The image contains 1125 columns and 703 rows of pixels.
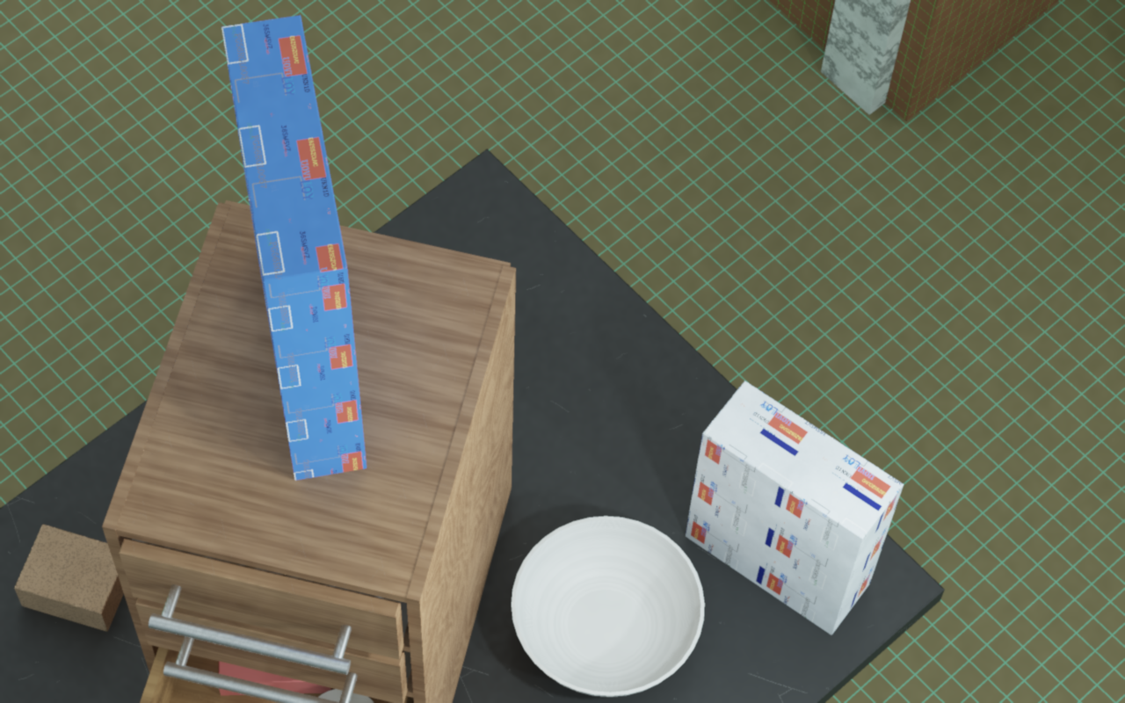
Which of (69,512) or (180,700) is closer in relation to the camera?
(180,700)

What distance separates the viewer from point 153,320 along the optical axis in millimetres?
3324

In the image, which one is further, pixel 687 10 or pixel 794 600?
pixel 687 10

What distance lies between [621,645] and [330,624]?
1.399 ft

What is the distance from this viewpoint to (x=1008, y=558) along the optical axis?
3.195 m

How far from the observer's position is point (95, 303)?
3334 millimetres

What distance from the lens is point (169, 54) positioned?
11.561ft

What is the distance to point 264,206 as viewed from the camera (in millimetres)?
1618

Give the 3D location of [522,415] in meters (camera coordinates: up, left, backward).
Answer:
(-0.059, 0.037, -2.327)

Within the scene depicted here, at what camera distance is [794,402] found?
329.2cm

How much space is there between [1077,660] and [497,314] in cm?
145.1

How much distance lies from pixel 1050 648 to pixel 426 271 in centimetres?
145.9

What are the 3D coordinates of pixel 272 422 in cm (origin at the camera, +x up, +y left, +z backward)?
(-5.2, 21.5, -187.4)

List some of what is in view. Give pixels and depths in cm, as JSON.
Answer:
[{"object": "box", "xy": [789, 507], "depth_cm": 209.0}]

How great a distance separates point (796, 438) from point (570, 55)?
5.058 ft

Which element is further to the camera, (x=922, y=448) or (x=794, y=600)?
(x=922, y=448)

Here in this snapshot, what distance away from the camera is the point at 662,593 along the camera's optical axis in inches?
87.91

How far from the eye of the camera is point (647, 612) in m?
2.233
